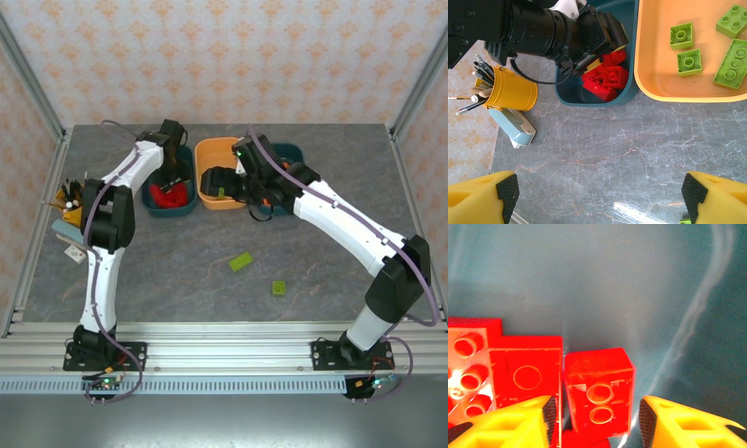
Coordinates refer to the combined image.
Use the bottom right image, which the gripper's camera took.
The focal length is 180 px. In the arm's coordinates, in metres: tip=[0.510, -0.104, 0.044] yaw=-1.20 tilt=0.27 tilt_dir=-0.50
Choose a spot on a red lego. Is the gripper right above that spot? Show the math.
Red lego: pixel (597, 387)
Spot straight below the gripper: (596, 402)
Offset right in the image: about 0.001 m
Offset up in the image: about 0.008 m
Image right, in the arm's axes = (cos(yaw), sin(yaw)) = (cos(-1.20), sin(-1.20)) = (0.362, -0.932)
Image up, in the arm's axes = (-sin(yaw), cos(yaw)) = (0.932, 0.362)
Move = offset right * image right + offset up * image up = 0.001 * (0.362, -0.932) + 0.008 * (0.932, 0.362) = (0.008, 0.002) m
New position = tip + move = (0.510, -0.104) + (0.008, 0.002) = (0.518, -0.102) m
Length of the move = sqrt(0.008^2 + 0.002^2) = 0.008 m
Lined up (within 0.02 m)? 0.008 < 0.02, so yes
